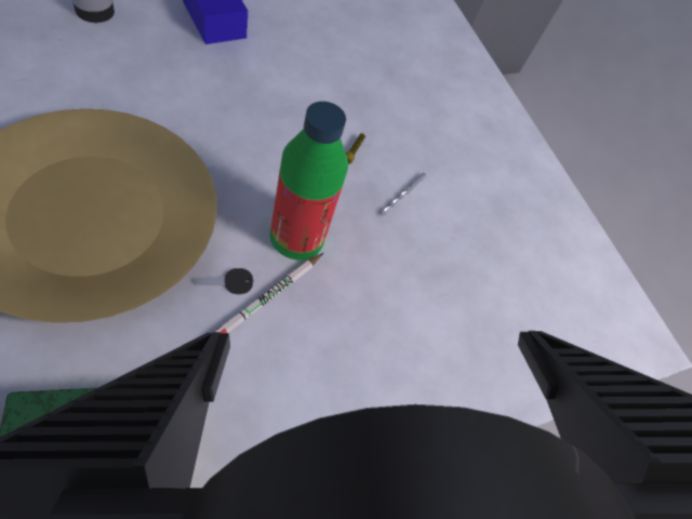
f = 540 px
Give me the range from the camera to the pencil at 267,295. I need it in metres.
0.482
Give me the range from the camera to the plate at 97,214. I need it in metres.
0.493
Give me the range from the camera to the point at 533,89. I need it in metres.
1.856
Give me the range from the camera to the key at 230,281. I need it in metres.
0.488
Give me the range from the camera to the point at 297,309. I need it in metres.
0.491
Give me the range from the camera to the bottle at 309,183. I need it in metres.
0.418
